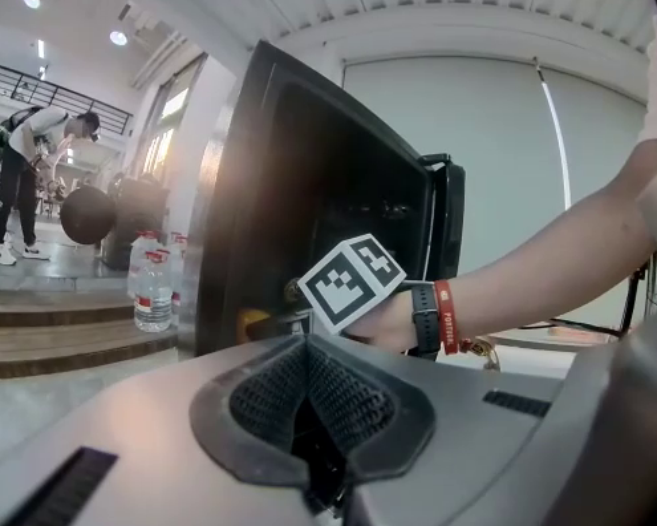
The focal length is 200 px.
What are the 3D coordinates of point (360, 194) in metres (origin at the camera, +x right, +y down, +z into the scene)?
(0.072, -0.149, 0.425)

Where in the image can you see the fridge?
(305, 178)

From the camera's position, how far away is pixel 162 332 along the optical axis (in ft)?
3.676

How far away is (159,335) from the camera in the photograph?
1093 mm

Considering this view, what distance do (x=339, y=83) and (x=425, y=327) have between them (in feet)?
7.184

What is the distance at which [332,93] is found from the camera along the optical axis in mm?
195

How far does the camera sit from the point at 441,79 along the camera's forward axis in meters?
1.219

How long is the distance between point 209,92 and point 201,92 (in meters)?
0.305

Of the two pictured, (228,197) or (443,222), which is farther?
(443,222)

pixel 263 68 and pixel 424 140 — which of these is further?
pixel 424 140

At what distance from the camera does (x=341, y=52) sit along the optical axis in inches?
54.84

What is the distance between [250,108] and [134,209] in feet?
7.473

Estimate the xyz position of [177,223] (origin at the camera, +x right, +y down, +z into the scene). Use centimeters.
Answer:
(-198.1, -47.7, 217.7)

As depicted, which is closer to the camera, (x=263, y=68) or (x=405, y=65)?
(x=263, y=68)

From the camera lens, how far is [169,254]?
4.063 feet

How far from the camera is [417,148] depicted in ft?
4.471

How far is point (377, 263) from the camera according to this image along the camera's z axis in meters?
0.188

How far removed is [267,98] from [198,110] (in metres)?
3.366
